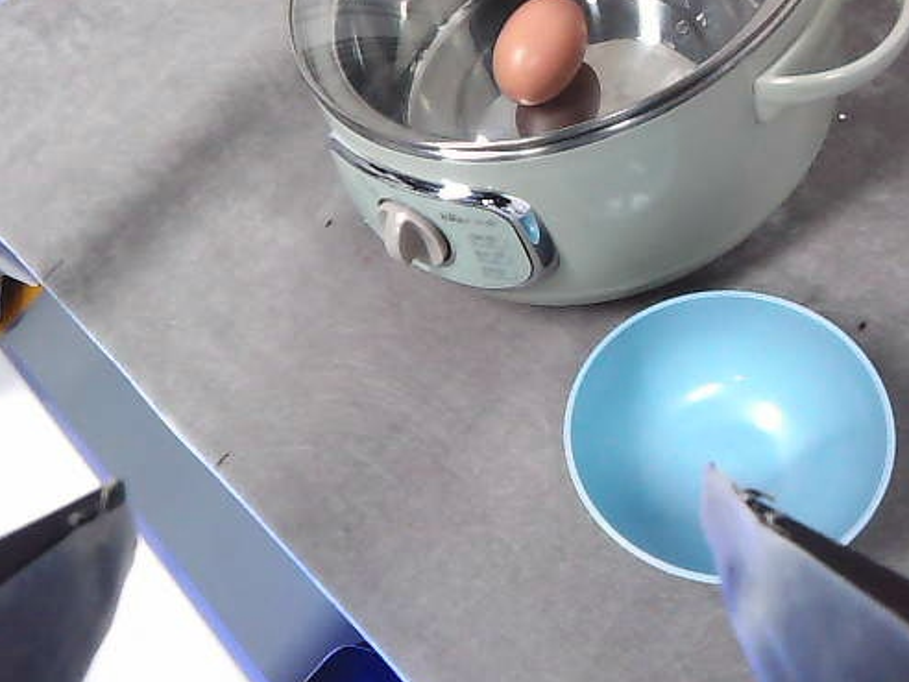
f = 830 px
Which way and how far, horizontally and vertically, to line the fingers up with the egg at (538, 47)? -> Right: 5.5 centimeters, then up: 6.0 centimeters
distance camera the egg at (538, 47) -> 40.2 centimeters
